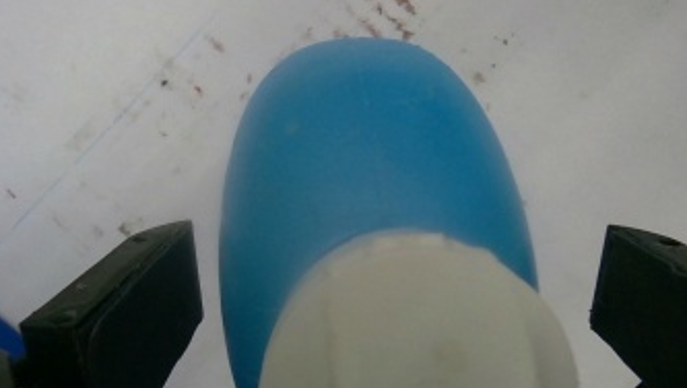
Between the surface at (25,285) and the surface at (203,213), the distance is 9.7cm.
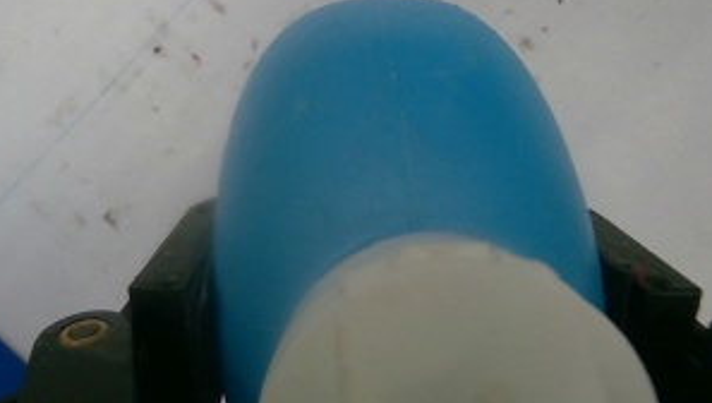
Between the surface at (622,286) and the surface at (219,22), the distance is 19.1cm.
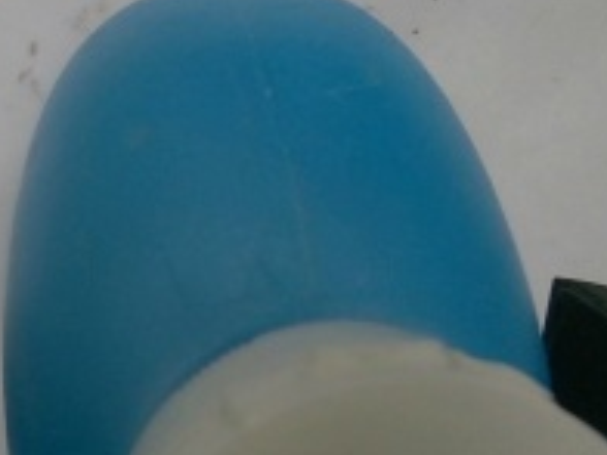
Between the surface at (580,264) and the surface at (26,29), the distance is 20.1cm.
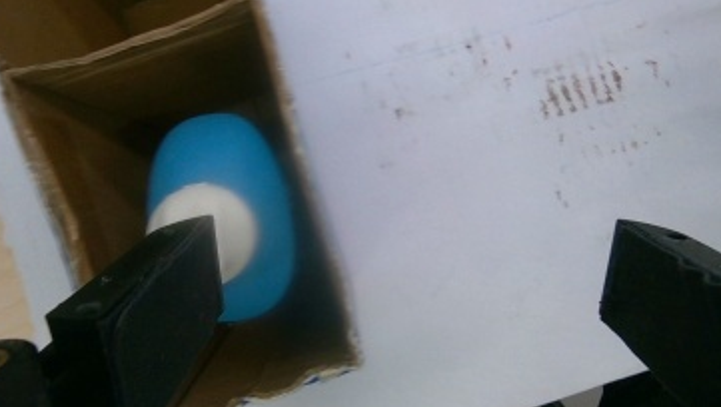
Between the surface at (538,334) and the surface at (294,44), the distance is 29.8cm.
